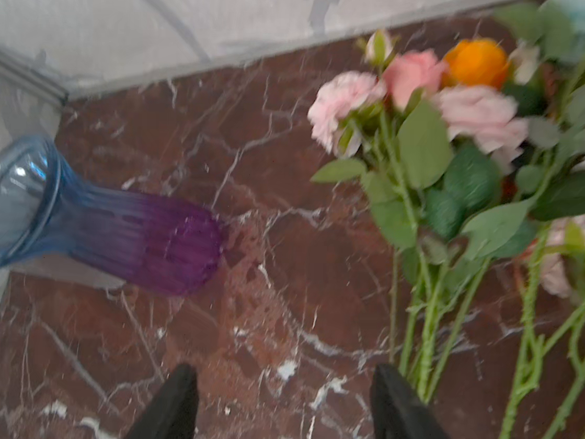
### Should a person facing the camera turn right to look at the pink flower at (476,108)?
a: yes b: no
b

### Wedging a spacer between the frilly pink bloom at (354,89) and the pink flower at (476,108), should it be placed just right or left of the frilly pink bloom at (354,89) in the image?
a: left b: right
b

